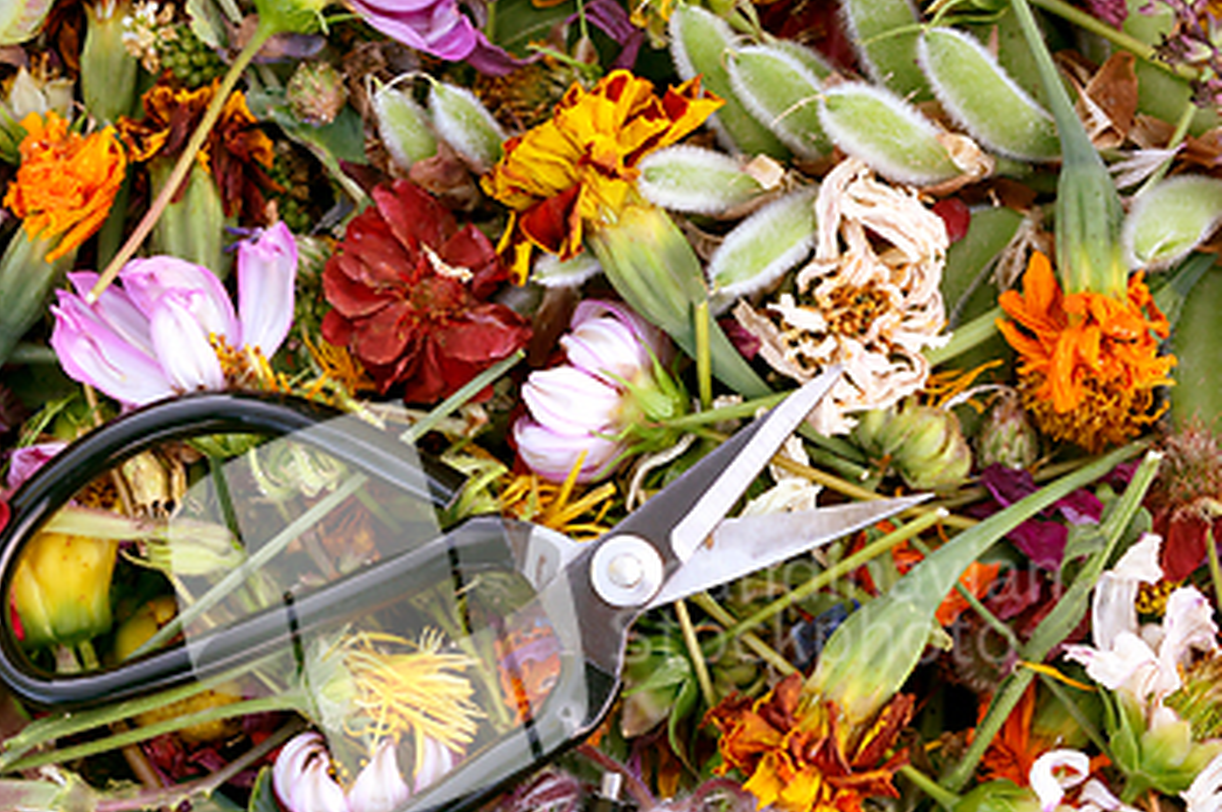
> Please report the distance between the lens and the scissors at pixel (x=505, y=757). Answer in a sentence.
The estimated depth of the scissors at pixel (x=505, y=757) from the camera is 15.8 inches.
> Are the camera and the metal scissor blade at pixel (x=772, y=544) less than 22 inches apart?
Yes
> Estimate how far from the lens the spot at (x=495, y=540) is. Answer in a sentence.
The camera depth at the spot at (x=495, y=540) is 15.8 inches.
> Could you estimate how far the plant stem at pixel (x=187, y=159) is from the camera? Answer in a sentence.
In camera coordinates, the plant stem at pixel (x=187, y=159) has a depth of 16.8 inches.
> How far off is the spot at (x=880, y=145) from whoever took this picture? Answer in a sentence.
The distance from the camera to the spot at (x=880, y=145) is 16.3 inches.
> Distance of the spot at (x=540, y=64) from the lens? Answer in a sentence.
Along the camera's viewing axis, the spot at (x=540, y=64) is 17.6 inches out.
